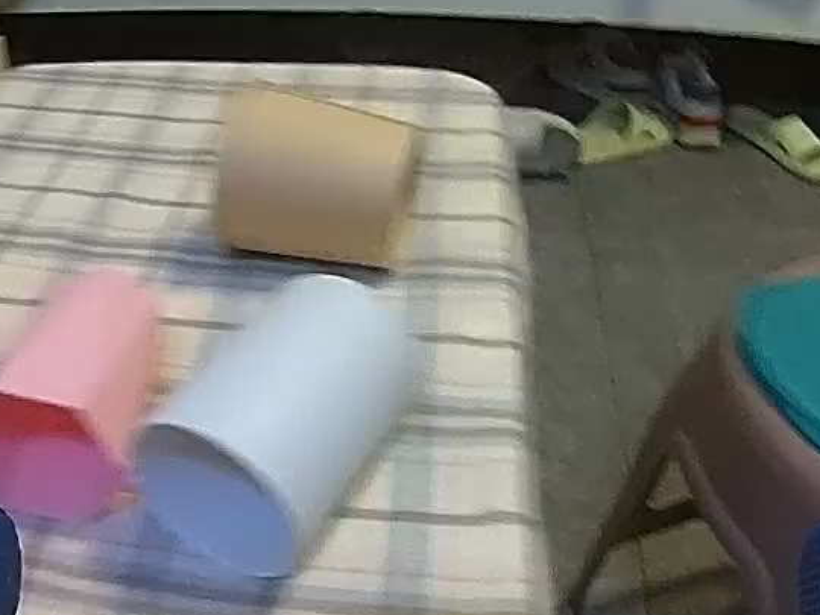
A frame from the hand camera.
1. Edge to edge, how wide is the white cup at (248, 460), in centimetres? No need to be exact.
about 6 centimetres
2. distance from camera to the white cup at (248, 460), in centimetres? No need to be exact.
about 28 centimetres
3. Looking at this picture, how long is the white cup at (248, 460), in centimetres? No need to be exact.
about 12 centimetres
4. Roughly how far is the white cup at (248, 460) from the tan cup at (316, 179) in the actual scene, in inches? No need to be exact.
about 7 inches
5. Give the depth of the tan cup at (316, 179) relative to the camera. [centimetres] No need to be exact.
about 43 centimetres
